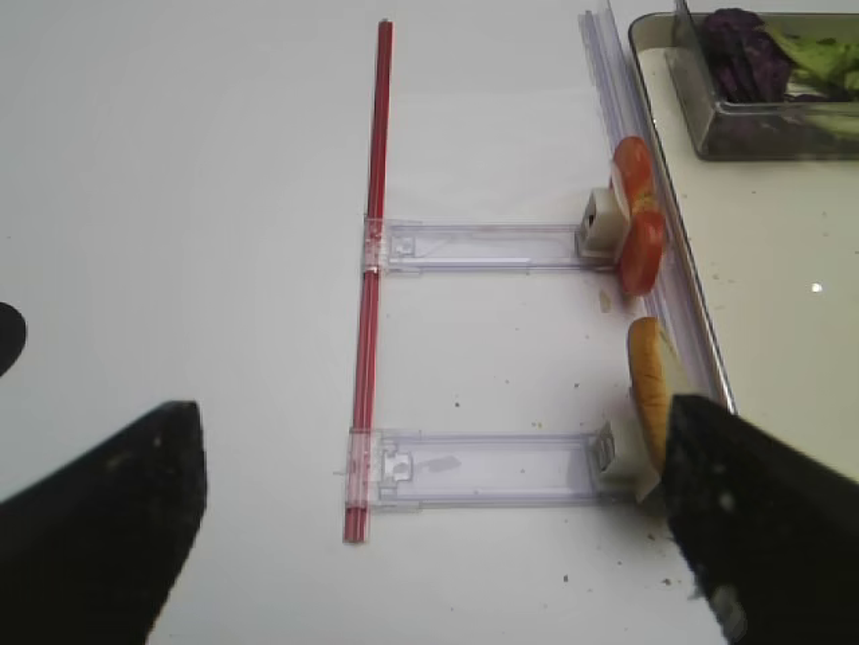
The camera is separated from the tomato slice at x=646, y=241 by 13.5 inches.
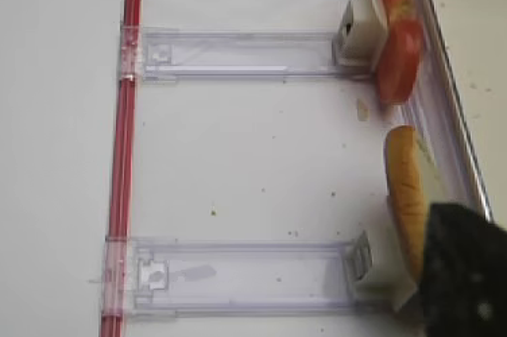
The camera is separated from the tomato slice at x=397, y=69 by 13.7 inches.
